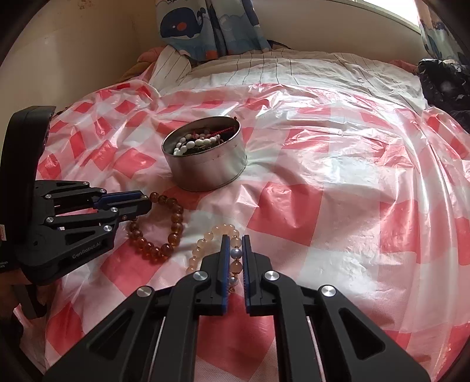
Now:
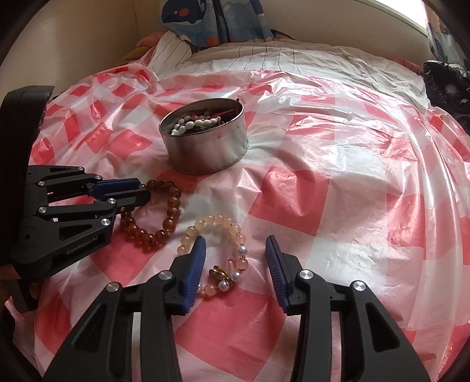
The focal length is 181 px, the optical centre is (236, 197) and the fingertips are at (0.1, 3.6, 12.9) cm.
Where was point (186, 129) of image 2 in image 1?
[187, 148]
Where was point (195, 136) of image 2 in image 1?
[196, 156]
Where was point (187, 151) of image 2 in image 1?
[189, 170]
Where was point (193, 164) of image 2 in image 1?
[195, 181]
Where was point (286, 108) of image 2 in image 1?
[283, 122]
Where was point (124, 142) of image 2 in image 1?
[130, 160]
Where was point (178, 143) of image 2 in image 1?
[180, 163]
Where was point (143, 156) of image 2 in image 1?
[148, 174]
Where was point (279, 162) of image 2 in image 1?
[276, 177]
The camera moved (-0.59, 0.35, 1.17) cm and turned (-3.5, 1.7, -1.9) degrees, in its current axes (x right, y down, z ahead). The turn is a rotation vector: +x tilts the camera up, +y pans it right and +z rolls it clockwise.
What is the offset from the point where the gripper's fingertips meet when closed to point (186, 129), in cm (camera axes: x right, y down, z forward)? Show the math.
In image 1: (187, 148)
Lens distortion: small
With the camera's turn undone = (187, 148) rotated by (3.5, -1.7, 1.9) degrees = (182, 134)
Disparity in y = 134 - 129 = 5 px, too small to triangulate
Depth by eye ≈ 18.0 cm
Right of the camera ≈ -5.3 cm
Down from the camera ≈ -7.3 cm
Offset = (right, down, depth) - fingertips = (-5.3, -7.3, 18.0) - (0.1, 3.6, 12.9) = (-5.4, -10.9, 5.1) cm
Between the fingers? no
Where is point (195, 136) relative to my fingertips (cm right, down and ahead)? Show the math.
In image 1: (196, 156)
Lens distortion: small
With the camera's turn undone = (196, 156) rotated by (3.5, -1.7, 1.9) degrees = (191, 142)
Disparity in y = 142 - 136 = 6 px, too small to triangulate
Depth by eye ≈ 15.3 cm
Right of the camera ≈ -3.7 cm
Down from the camera ≈ -5.4 cm
Offset = (right, down, depth) - fingertips = (-3.7, -5.4, 15.3) - (0.1, 3.6, 12.9) = (-3.8, -9.0, 2.4) cm
Between the fingers? no
